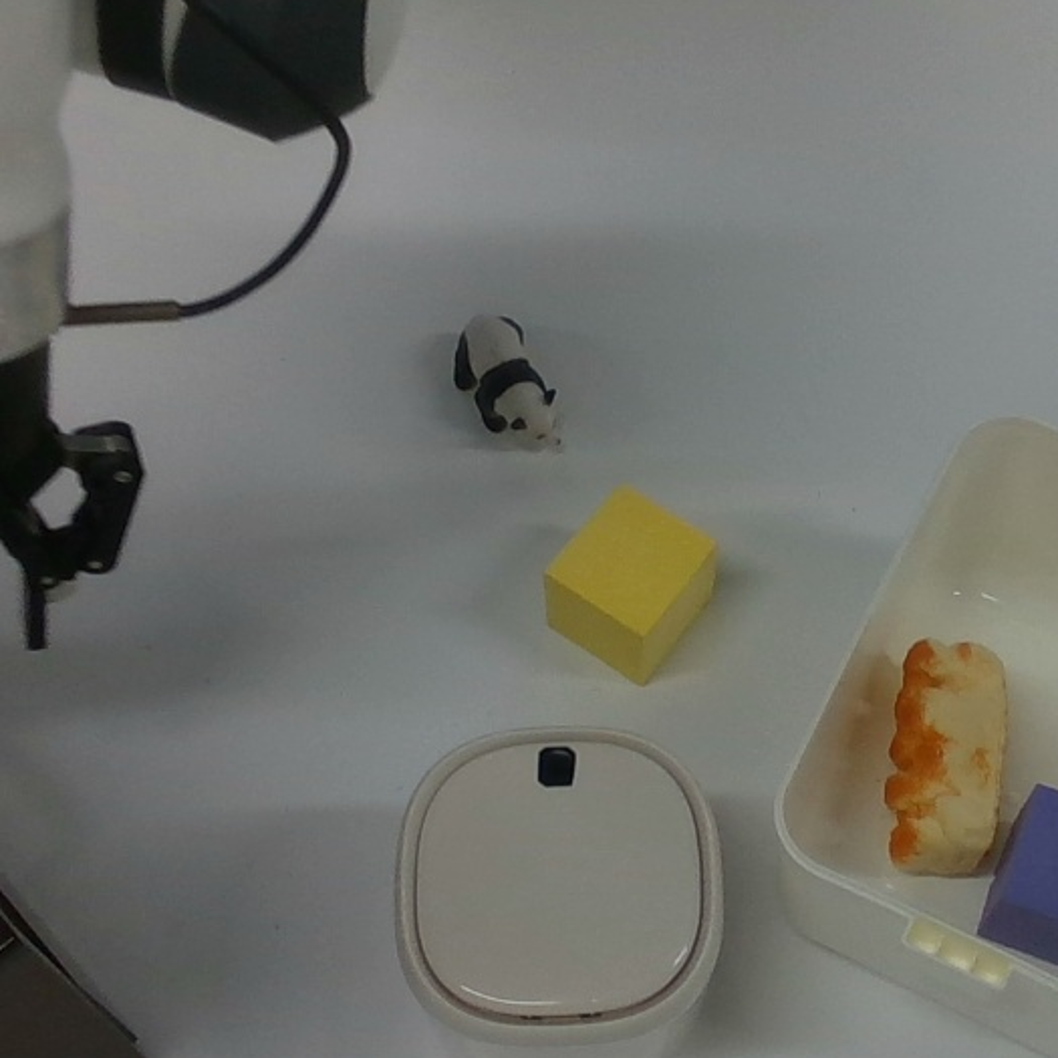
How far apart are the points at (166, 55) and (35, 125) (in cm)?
6.2
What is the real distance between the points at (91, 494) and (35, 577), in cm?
4.8
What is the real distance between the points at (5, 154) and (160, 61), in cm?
7.2
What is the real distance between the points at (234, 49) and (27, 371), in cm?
13.2
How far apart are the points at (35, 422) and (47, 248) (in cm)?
8.1
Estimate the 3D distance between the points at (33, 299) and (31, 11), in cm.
10.3
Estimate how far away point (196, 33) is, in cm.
57.0
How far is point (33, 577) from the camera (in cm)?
70.8
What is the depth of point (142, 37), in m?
0.575
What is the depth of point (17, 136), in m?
0.533
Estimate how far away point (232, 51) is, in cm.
57.2
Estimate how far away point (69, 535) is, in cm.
71.7
